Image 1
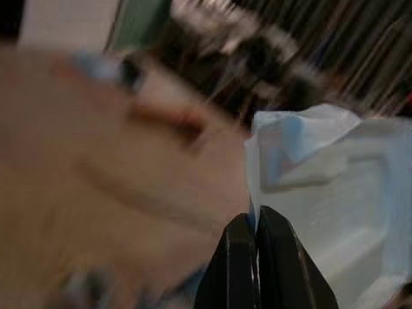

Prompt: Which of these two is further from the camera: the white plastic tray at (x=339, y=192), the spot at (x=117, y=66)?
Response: The spot at (x=117, y=66) is the farther one.

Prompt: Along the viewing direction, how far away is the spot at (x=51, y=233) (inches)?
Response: The depth is 12.2 inches.

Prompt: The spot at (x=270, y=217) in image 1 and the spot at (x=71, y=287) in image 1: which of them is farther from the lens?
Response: The farther one is the spot at (x=71, y=287) in image 1.

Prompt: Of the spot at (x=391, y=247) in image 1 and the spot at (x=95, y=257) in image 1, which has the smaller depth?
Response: The spot at (x=391, y=247) in image 1 is nearer the lens.

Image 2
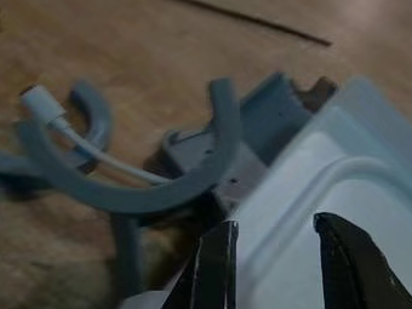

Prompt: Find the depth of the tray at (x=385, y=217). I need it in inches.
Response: Around 6.9 inches.

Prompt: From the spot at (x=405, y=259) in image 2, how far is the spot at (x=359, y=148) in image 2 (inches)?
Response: Looks like 1.7 inches.

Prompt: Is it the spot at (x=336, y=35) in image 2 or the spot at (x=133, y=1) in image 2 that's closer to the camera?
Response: The spot at (x=133, y=1) in image 2 is closer.

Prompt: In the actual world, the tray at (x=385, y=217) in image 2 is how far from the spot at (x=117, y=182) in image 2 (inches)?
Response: About 4.2 inches, straight-line.

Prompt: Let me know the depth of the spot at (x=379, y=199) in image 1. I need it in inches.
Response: 6.4 inches, roughly.

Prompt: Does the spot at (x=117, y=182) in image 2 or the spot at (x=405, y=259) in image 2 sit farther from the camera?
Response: The spot at (x=117, y=182) in image 2, by depth.

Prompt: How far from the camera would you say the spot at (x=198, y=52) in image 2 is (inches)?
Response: About 11.3 inches.

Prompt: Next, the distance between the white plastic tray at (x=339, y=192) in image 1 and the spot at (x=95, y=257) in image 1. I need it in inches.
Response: Just about 9.1 inches.

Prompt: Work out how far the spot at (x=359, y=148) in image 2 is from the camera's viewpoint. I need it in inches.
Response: Somewhere near 7.1 inches.

